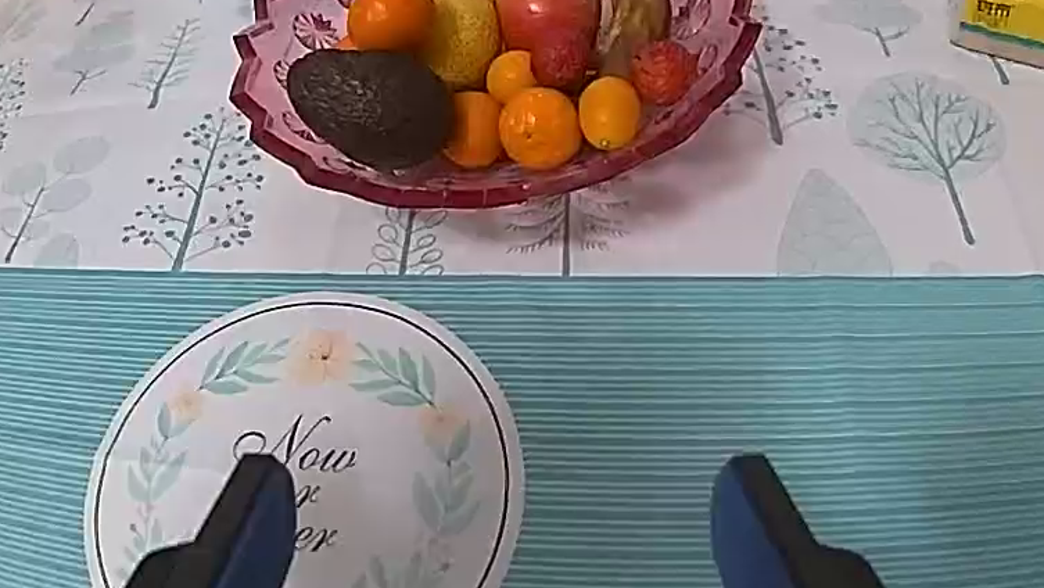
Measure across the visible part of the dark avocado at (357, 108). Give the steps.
Actual span: about 7.6 cm
Opposite edges: (291, 104), (450, 115)
Span in the image = sqrt((450 - 291)^2 + (115 - 104)^2) = 159 px
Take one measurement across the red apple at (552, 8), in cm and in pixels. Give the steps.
Actual span: about 5.4 cm
Opposite edges: (498, 8), (599, 8)
Span in the image = 599 - 498 = 101 px
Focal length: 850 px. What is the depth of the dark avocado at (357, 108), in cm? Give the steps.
Depth = focal length * actual span / span in the image = 850 * 7.6 / 159 = 40.6 cm
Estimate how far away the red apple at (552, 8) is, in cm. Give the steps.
Depth = focal length * actual span / span in the image = 850 * 5.4 / 101 = 45.4 cm
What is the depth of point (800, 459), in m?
0.330
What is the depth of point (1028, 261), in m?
0.371
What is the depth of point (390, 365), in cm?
38.1
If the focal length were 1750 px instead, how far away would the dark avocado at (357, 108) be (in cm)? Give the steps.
Depth = focal length * actual span / span in the image = 1750 * 7.6 / 159 = 83.6 cm
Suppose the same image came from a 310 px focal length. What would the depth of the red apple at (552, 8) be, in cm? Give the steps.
Depth = focal length * actual span / span in the image = 310 * 5.4 / 101 = 16.6 cm
